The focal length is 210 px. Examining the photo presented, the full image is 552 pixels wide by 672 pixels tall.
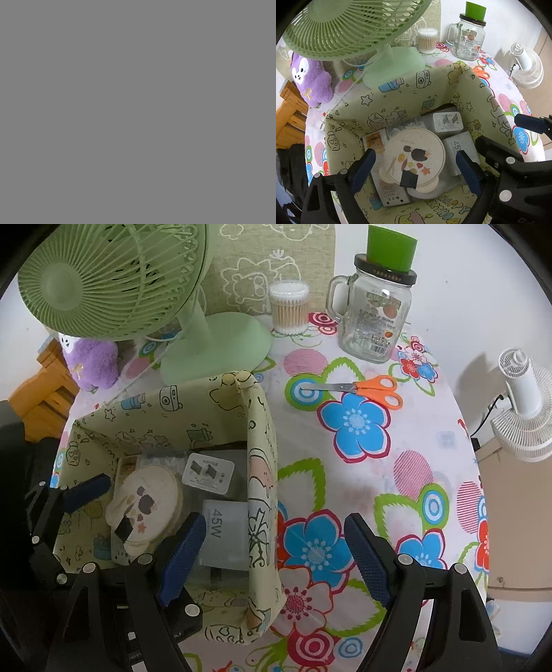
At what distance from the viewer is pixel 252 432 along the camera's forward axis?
4.45 inches

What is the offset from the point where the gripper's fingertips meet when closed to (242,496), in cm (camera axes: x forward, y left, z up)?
(4.9, 2.8, 0.6)

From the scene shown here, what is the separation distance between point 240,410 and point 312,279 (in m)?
0.285

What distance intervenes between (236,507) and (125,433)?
0.123m

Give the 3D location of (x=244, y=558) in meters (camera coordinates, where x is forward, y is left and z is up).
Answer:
(0.149, 0.023, -0.076)

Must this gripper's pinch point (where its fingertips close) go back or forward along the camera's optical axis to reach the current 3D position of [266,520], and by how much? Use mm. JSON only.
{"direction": "back", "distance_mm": 29}

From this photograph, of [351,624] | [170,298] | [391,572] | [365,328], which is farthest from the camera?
[365,328]

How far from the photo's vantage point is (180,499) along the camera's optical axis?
0.148 m

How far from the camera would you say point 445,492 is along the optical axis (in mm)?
178

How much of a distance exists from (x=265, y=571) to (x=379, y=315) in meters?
0.258

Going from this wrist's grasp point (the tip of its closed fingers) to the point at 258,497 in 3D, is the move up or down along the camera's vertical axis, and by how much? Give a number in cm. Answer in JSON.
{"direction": "up", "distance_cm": 1.9}

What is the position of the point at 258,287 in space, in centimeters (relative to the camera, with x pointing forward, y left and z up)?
(26.1, 2.6, 28.0)

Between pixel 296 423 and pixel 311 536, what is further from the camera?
pixel 296 423

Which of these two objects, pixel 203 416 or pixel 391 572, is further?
pixel 203 416

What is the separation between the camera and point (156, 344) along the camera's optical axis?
0.313m

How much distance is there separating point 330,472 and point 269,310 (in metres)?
0.301

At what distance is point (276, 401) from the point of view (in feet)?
0.770

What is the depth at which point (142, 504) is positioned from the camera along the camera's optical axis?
0.470 feet

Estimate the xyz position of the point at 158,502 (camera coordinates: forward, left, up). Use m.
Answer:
(0.144, 0.089, -0.033)

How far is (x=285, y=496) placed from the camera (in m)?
0.197

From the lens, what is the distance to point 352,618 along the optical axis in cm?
14.7

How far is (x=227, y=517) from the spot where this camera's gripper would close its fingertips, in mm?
49

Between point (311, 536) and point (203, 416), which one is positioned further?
point (311, 536)

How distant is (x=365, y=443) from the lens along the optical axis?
8.15 inches

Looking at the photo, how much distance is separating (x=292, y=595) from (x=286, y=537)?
0.056 meters

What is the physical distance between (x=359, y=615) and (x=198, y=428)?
22.3cm

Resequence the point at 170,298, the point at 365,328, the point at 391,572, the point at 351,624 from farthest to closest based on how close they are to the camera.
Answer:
the point at 365,328 > the point at 351,624 > the point at 170,298 > the point at 391,572
